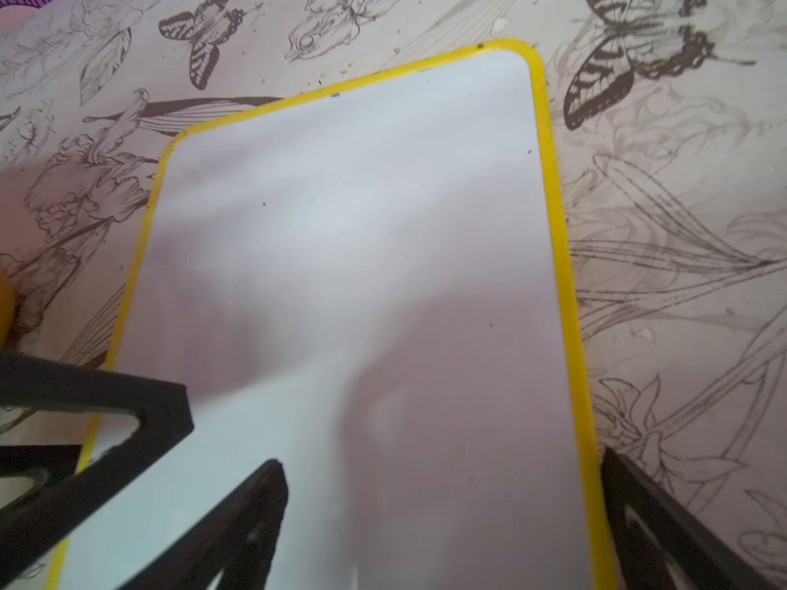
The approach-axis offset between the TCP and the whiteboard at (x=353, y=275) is 0.065 meters.
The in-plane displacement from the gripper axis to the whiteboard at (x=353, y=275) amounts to 0.039 meters left and 0.030 meters up.
